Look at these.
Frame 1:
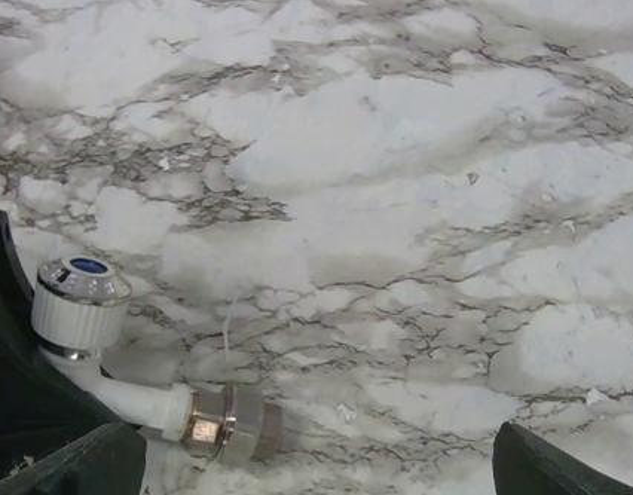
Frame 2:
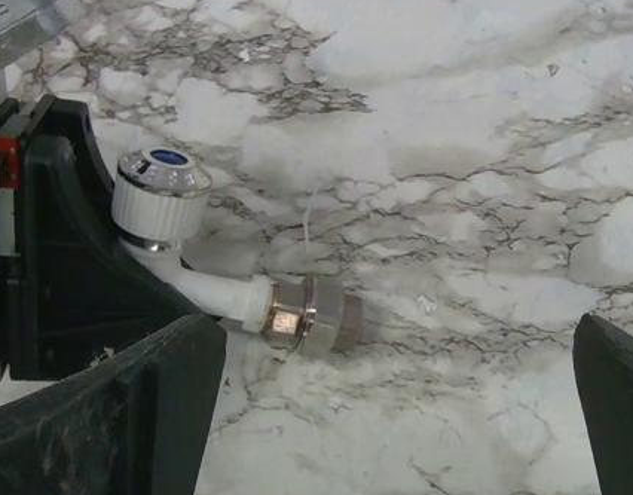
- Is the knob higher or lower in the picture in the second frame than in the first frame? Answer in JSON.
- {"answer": "higher"}
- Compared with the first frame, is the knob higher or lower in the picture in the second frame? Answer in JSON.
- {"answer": "higher"}
